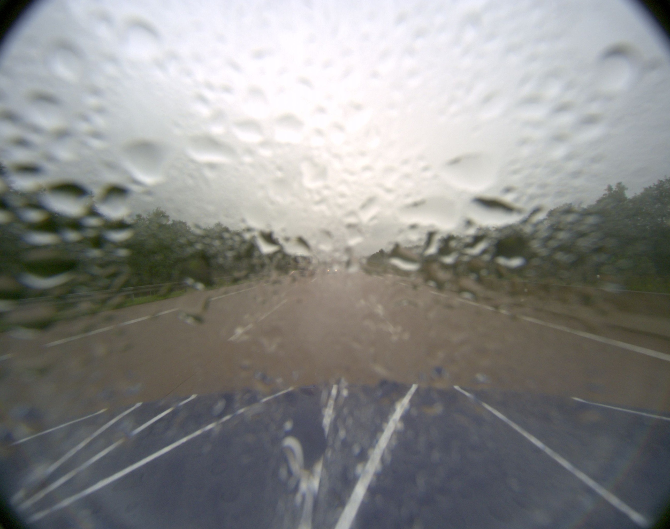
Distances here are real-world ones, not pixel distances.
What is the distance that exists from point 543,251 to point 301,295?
7099 centimetres

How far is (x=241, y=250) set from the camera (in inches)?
2363

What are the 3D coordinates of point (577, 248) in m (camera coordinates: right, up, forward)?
(52.82, 4.01, 51.56)

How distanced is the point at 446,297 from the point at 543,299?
13.1 ft

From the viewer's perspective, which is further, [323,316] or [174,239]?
[174,239]

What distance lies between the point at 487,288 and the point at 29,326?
15.8m

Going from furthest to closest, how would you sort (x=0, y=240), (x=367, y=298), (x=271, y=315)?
(x=0, y=240)
(x=367, y=298)
(x=271, y=315)

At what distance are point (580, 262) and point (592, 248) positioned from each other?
3633 mm

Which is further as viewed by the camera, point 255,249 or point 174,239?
point 255,249

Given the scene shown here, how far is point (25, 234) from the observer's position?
19.3 meters

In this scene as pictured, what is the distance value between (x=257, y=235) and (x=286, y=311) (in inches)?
2770

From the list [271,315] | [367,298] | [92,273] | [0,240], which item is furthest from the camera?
[92,273]

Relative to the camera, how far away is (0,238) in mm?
16831

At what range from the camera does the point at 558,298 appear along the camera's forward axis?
21.2ft

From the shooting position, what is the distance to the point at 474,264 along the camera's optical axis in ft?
257

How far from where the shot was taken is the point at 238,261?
5672 cm

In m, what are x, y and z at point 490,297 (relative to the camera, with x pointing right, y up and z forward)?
(6.00, -1.19, 9.15)

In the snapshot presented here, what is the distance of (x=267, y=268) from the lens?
76.0 meters

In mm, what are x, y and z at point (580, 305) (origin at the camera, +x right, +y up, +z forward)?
(6110, -952, 5894)

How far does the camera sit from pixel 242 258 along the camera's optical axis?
57311 mm

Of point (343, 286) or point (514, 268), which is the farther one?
point (514, 268)

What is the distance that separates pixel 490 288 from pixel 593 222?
6425 centimetres

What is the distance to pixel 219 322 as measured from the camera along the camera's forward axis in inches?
284
